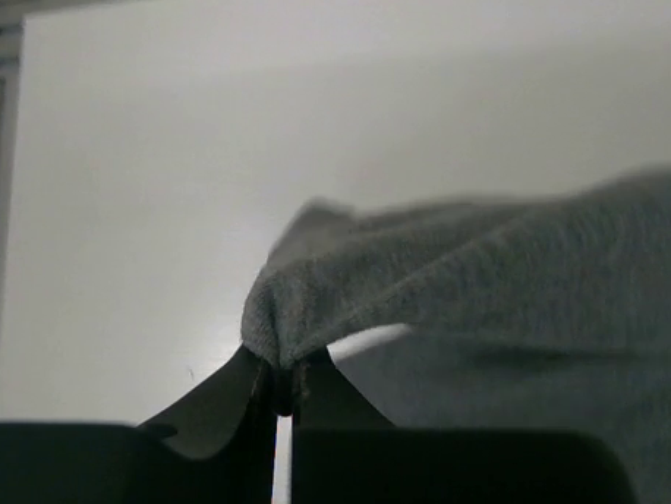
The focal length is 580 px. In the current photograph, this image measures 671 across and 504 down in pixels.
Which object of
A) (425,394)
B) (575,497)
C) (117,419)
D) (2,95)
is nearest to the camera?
(575,497)

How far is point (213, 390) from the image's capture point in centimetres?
9.0

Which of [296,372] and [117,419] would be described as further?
[117,419]

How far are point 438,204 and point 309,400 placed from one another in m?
0.300

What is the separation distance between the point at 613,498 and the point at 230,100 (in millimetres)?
416

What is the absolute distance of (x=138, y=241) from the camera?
0.411 metres

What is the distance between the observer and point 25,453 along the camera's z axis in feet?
0.099

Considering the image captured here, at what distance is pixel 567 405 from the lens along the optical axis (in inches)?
12.38

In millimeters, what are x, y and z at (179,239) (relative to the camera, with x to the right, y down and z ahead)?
(-112, -9, 405)

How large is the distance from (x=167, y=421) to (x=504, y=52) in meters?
0.370

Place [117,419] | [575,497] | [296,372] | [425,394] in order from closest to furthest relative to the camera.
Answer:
[575,497] < [296,372] < [425,394] < [117,419]

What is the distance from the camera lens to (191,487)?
42mm

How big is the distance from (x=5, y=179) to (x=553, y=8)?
0.438m

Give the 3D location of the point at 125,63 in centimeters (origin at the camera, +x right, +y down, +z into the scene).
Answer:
(-16.6, -14.9, 44.1)

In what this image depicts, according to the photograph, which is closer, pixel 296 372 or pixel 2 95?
pixel 296 372

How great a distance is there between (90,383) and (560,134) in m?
0.363

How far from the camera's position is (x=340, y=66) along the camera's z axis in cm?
40.4

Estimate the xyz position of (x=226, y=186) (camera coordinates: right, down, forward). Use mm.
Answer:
(-78, -46, 405)

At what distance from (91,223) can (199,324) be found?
120 millimetres

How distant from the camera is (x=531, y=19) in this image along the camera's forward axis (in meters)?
0.383

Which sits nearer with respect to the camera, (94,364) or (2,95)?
(94,364)

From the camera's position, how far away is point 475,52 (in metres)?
0.387

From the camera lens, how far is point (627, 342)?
0.313 meters
